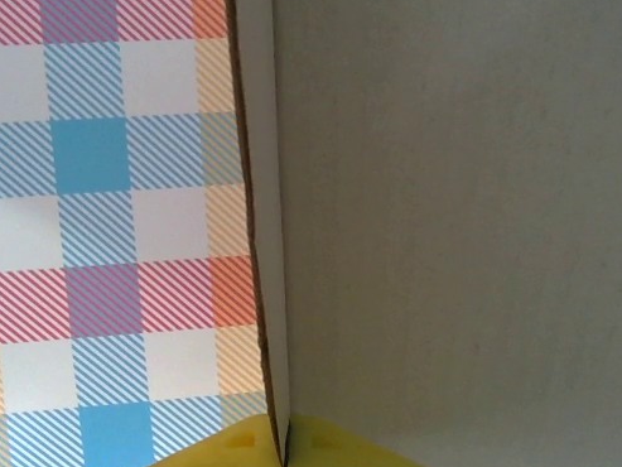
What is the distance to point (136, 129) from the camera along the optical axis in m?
0.583

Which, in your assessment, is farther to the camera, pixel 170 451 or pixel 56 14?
pixel 170 451

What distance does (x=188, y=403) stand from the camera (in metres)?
0.606

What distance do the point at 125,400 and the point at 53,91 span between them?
0.383 meters

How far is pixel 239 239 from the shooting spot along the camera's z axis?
0.608 metres

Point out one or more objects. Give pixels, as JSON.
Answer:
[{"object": "thin cardboard", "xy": [483, 203]}]

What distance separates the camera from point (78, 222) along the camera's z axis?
22.68 inches

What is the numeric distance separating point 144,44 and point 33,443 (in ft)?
1.658

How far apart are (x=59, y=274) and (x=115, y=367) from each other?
0.133 m

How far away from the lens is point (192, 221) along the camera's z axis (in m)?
0.598

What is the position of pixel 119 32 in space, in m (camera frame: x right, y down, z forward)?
(-0.225, -0.236, 0.575)

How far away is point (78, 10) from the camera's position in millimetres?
566

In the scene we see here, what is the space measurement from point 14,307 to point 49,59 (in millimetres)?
296

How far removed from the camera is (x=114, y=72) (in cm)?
57.6

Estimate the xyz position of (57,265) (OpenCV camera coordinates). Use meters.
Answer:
(-0.305, 0.039, 0.574)

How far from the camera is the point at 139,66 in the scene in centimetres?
58.0
